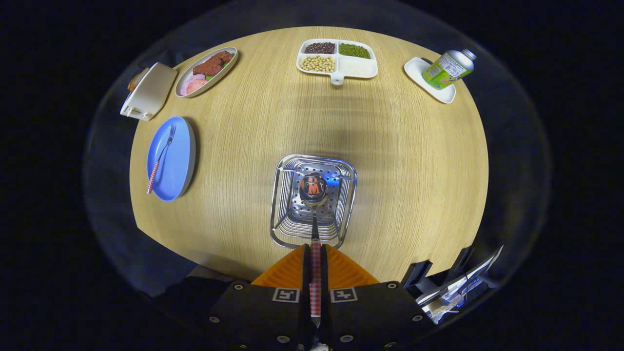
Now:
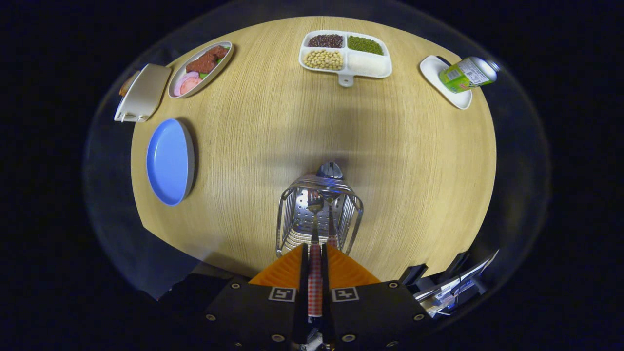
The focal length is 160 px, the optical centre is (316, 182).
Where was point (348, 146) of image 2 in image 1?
[340, 142]
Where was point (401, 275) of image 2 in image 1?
[405, 273]
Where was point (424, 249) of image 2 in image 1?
[424, 244]
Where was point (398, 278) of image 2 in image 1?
[400, 277]
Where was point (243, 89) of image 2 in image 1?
[246, 91]
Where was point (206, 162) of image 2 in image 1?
[207, 156]
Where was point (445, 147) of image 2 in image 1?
[434, 140]
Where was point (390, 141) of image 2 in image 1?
[380, 134]
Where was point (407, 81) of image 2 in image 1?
[392, 80]
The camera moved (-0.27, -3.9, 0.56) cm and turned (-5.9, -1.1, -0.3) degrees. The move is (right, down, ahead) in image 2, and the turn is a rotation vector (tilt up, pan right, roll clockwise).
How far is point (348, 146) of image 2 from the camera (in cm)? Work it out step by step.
Same point in image 1: (340, 142)
Lens distortion: too large to triangulate
Estimated depth ≈ 21.2 cm
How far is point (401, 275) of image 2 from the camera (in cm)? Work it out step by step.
Same point in image 1: (405, 273)
Lens distortion: too large to triangulate
Estimated depth ≈ 24.3 cm
